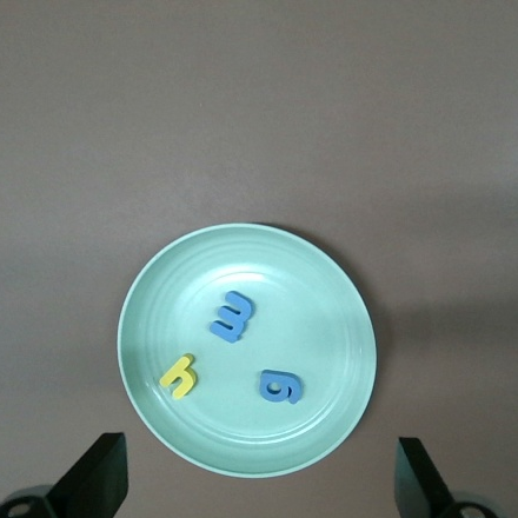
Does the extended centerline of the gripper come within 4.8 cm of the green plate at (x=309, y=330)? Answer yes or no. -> yes
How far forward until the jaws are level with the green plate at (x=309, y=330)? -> 19.3 cm
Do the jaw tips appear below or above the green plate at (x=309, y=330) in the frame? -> below
